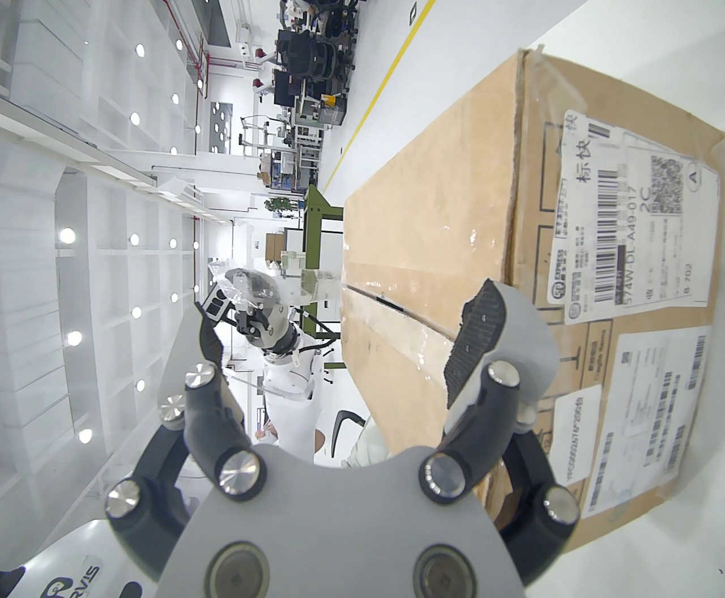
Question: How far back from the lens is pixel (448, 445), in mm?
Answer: around 62 millimeters

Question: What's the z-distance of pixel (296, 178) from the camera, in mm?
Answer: around 5333 millimeters

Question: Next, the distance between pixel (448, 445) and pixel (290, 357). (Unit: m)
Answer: around 0.399 meters

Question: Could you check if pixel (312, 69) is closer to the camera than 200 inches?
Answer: yes

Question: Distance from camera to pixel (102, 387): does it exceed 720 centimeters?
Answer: no

